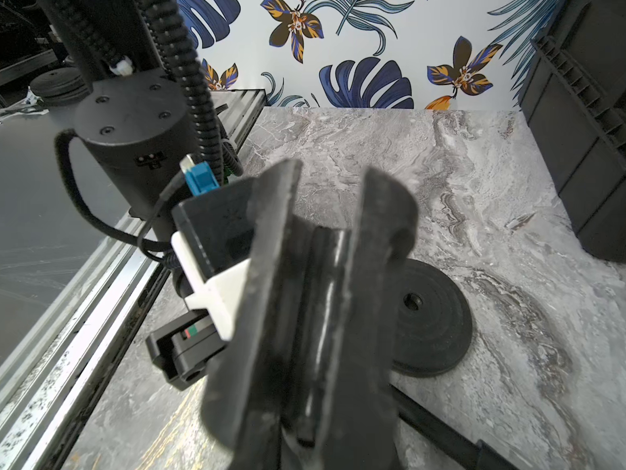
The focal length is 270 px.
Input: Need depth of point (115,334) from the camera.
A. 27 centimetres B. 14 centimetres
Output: A
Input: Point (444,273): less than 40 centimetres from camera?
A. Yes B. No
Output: A
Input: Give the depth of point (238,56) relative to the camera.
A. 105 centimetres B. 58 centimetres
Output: B
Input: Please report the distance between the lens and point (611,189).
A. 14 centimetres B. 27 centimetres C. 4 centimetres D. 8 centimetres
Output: B
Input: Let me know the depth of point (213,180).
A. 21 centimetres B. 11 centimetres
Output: B
